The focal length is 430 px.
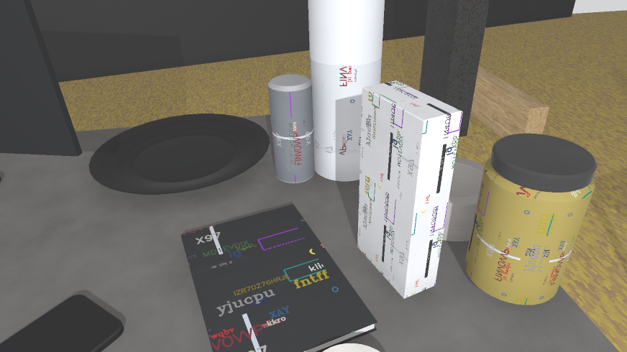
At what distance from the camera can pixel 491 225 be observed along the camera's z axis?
1.172ft

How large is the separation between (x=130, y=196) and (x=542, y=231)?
46.8cm

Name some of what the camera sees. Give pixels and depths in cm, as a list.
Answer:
- jar (528, 216): 33.0 cm
- book (272, 288): 39.3 cm
- plate (179, 154): 64.1 cm
- box (405, 182): 34.0 cm

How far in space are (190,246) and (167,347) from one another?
0.12 meters

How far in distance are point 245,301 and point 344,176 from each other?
0.24 m

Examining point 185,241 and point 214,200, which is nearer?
point 185,241

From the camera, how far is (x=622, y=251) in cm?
147.8

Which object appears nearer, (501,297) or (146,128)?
(501,297)

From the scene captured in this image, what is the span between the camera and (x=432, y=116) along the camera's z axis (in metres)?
0.30

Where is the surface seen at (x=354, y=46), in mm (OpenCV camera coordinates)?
(45, -145, 478)

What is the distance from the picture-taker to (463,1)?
1914 mm

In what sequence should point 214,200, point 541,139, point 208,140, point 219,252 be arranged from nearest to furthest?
1. point 541,139
2. point 219,252
3. point 214,200
4. point 208,140

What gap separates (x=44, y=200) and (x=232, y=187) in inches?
9.41

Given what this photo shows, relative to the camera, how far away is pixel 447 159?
1.082 ft

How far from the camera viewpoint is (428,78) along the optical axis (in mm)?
2325

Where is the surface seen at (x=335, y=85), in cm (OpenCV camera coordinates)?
(2.6, -10.6, 50.4)

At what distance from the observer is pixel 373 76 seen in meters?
0.51

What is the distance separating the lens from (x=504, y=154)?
0.34 m
